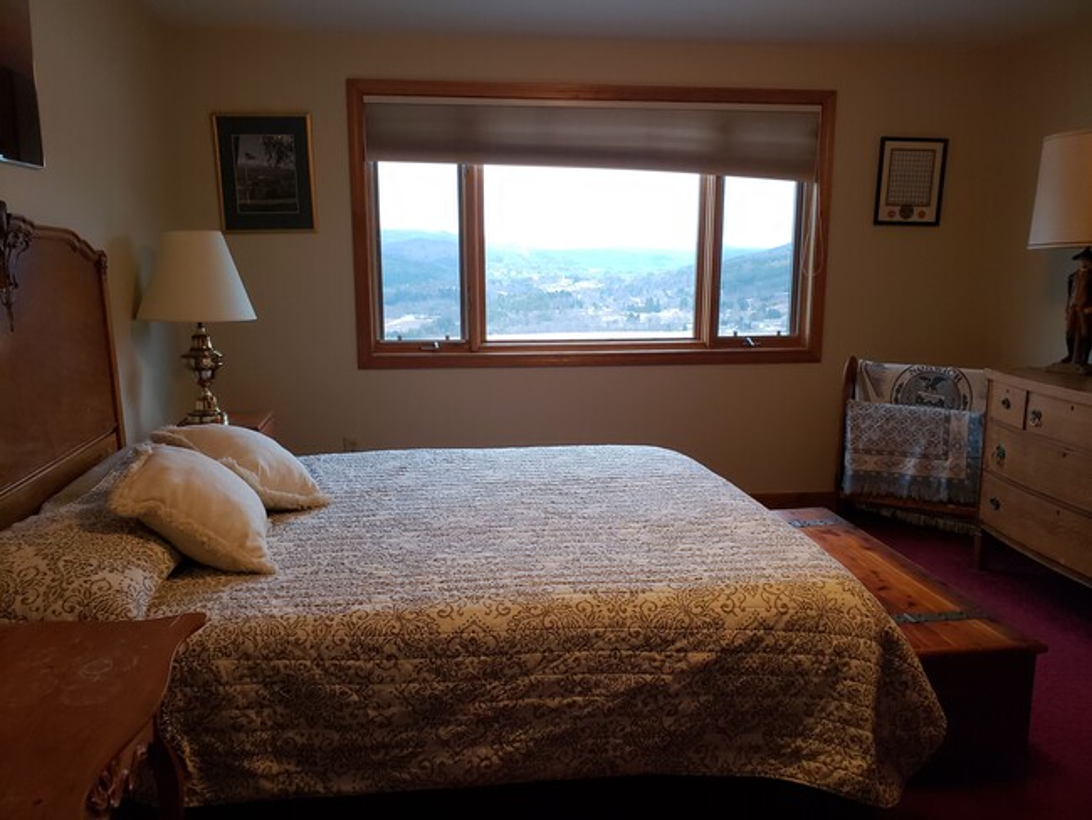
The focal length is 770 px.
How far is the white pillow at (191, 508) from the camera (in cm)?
172.0
